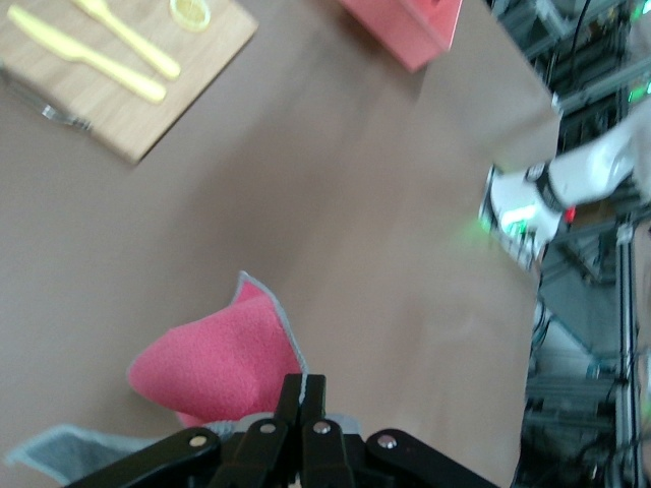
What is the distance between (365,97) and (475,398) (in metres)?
0.64

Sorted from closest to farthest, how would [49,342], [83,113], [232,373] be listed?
[232,373] < [49,342] < [83,113]

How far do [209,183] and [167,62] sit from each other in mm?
176

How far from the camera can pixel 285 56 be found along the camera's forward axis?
0.70 m

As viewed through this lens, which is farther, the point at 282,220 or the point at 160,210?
the point at 282,220

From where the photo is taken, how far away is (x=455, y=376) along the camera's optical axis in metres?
0.75

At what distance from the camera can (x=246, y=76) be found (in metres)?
0.64

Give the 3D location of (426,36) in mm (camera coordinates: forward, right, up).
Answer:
(836, 209, 454)

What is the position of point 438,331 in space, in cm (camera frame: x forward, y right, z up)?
(75.2, 21.0, -16.0)

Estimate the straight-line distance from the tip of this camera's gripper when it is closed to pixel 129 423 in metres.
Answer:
0.36

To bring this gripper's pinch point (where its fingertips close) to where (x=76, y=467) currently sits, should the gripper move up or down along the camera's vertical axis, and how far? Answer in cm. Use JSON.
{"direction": "down", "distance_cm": 2.6}

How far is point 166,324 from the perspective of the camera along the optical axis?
0.47 meters

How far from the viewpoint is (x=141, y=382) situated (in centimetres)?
18.7

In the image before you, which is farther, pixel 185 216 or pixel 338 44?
pixel 338 44

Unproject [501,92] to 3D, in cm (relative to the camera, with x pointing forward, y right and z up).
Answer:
(119.0, 52.7, 47.6)

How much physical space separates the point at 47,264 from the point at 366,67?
2.255 feet

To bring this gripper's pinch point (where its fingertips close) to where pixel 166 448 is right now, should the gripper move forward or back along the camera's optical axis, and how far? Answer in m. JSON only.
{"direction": "back", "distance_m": 0.059}

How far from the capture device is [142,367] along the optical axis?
0.19 meters

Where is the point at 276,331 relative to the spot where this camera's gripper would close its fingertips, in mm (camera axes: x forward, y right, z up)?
(24, -15, 22)

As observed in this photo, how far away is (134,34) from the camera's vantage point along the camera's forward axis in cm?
52.5

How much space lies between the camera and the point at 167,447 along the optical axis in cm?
10.6

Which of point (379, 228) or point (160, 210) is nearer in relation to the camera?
point (160, 210)

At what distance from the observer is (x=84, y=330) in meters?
0.42

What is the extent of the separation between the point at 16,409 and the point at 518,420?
0.86 meters

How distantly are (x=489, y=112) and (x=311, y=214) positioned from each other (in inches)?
29.41

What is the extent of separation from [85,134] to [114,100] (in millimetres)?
58

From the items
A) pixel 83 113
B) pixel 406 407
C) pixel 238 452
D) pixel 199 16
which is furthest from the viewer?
pixel 406 407
